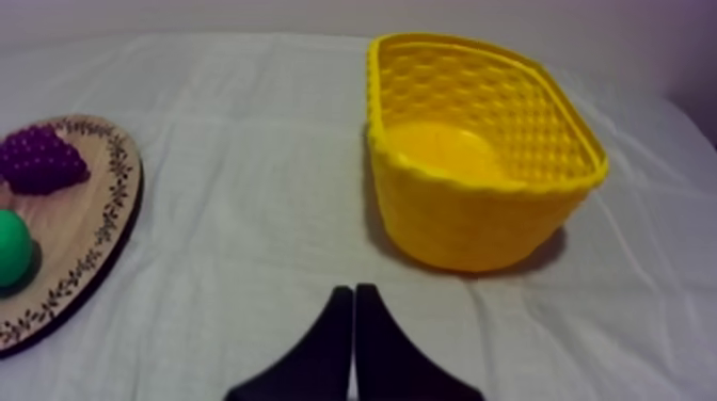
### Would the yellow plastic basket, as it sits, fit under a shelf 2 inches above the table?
No

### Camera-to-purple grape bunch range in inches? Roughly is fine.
About 11 inches

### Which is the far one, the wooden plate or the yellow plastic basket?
The yellow plastic basket

